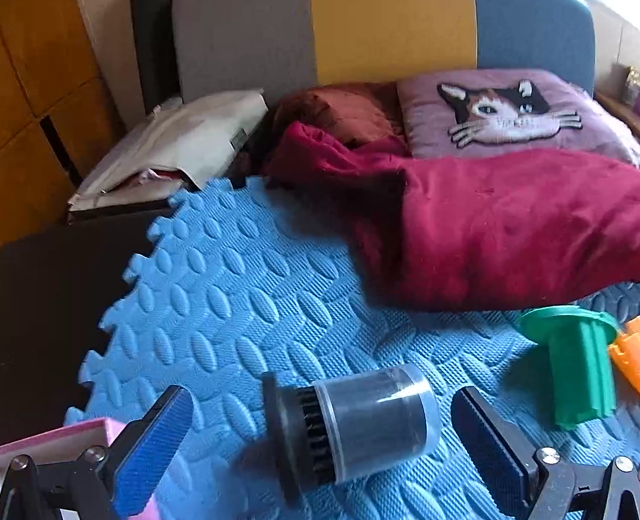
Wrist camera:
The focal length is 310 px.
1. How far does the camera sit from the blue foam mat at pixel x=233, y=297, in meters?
Roughly 0.195 meters
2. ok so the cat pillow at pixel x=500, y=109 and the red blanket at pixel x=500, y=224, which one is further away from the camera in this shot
The cat pillow
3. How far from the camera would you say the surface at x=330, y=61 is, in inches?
Roughly 24.6 inches
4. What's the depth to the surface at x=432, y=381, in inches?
Roughly 5.7 inches
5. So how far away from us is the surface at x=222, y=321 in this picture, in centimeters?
Roughly 18.4 centimeters
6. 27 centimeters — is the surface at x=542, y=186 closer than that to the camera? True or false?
True
